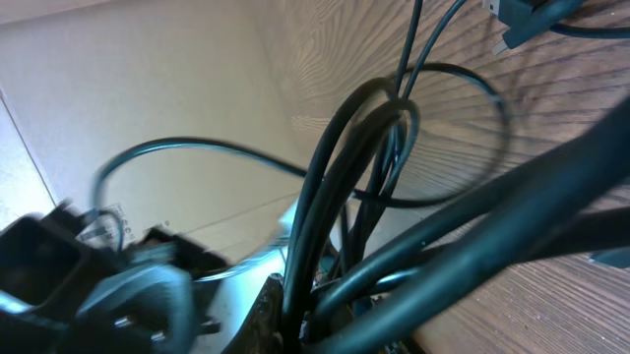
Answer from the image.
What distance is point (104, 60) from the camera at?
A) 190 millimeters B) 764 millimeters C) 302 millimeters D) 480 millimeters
B
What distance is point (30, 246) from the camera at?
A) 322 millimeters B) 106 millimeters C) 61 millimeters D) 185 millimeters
D
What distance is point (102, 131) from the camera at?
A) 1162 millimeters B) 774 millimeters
B
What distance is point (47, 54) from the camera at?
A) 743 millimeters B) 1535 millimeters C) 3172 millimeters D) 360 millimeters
A
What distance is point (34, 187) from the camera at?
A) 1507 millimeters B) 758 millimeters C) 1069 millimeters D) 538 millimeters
B
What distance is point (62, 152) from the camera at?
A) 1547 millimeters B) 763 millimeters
B
